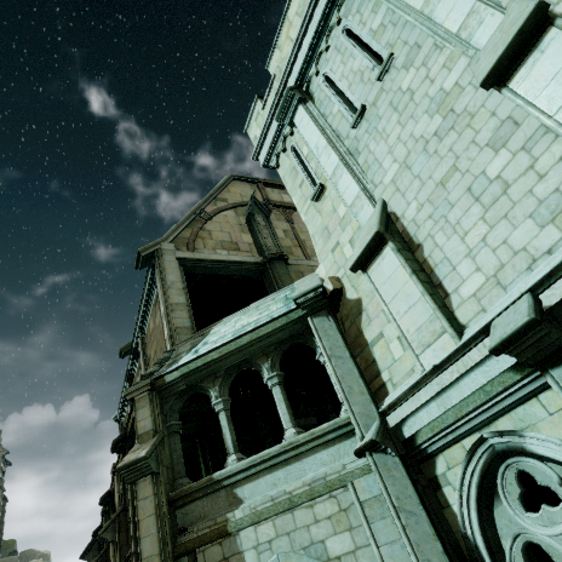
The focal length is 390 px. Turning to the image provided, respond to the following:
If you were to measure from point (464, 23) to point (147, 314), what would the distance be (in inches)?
526

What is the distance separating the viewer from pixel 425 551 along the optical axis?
18.1 feet

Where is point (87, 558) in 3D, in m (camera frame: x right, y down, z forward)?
(-9.34, 13.44, 18.16)

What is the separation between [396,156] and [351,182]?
1189 mm

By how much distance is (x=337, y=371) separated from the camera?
7.36 meters

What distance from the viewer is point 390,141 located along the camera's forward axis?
7.67m

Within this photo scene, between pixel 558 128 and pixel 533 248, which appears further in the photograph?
pixel 533 248

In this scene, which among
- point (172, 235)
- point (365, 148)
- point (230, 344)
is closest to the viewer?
point (365, 148)

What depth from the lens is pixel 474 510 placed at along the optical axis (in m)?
5.56

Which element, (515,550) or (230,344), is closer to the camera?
(515,550)

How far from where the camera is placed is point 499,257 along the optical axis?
534 centimetres

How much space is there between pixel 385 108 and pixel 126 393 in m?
8.52

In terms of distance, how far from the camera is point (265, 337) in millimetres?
8831

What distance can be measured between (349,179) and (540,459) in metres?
6.00

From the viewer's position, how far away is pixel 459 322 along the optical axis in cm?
580

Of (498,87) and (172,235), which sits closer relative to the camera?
(498,87)

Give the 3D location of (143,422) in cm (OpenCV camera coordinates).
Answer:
(-313, 321, 867)

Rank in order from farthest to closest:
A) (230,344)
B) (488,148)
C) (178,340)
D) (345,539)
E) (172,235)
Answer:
(172,235), (178,340), (230,344), (345,539), (488,148)

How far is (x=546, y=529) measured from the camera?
490 centimetres

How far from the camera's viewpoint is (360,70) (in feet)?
28.6

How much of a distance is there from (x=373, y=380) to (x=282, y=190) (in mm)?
14602

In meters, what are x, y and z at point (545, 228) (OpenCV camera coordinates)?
(3.26, -0.65, 4.85)

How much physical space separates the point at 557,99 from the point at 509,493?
16.7 ft
